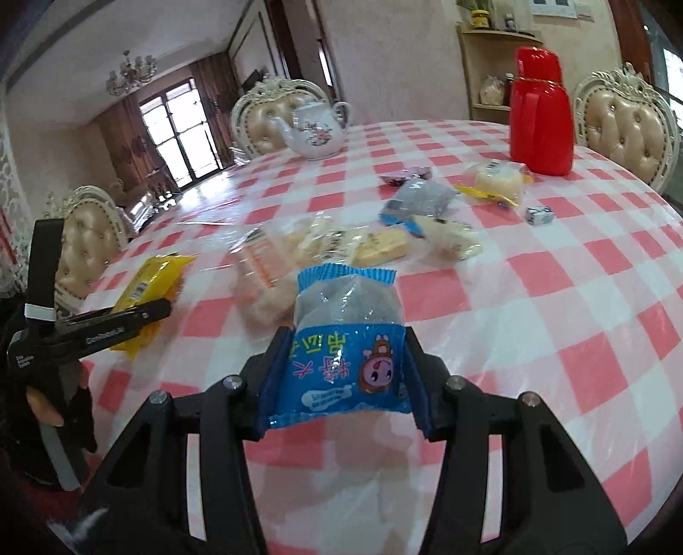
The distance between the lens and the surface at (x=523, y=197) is 11.7 in.
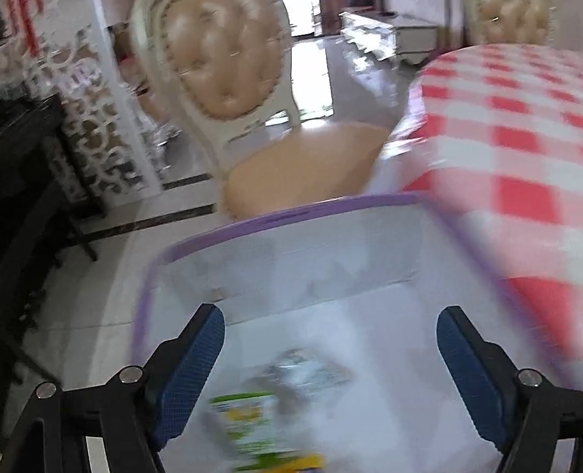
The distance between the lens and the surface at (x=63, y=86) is 52.1 in.
